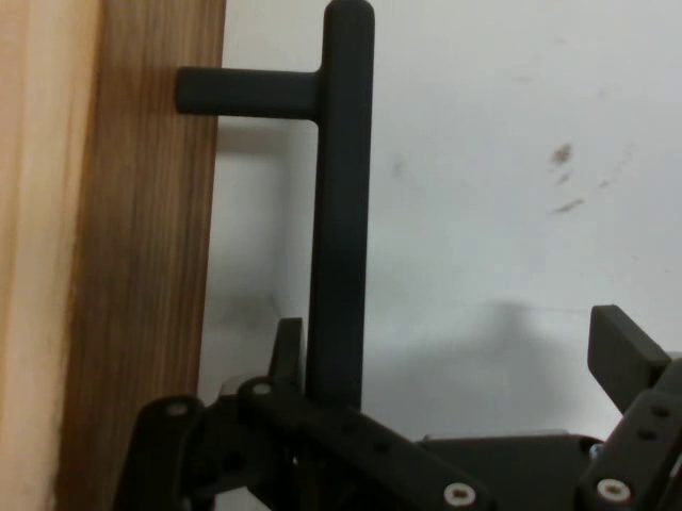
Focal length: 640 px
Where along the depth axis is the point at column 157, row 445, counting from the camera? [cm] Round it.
11 cm.

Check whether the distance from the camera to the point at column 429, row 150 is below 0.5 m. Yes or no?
Yes.

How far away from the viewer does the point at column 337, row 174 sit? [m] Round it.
0.16 m.

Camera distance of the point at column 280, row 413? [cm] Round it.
12 cm.

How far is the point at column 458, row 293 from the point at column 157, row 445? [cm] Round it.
14 cm.

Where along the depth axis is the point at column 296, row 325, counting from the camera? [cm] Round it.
17 cm.

